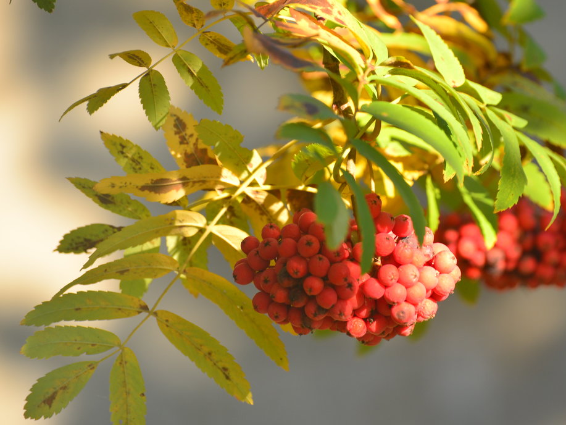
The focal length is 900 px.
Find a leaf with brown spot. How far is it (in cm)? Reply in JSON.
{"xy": [170, 183], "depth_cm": 35.5}
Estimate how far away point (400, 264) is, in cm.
33.3
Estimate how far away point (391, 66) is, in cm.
34.8
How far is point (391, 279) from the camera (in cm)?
32.6
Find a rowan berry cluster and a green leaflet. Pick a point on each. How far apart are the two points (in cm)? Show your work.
Rowan berry cluster: pixel (340, 276), depth ≈ 32.0 cm
Green leaflet: pixel (84, 307), depth ≈ 34.5 cm
Gap in the image plane ≈ 10.0 cm
Depth gap = 34.5 − 32.0 = 2.5 cm
Total distance = √(gap in the image plane² + depth gap²) = √(10.0² + 2.5²) = 10.3 cm
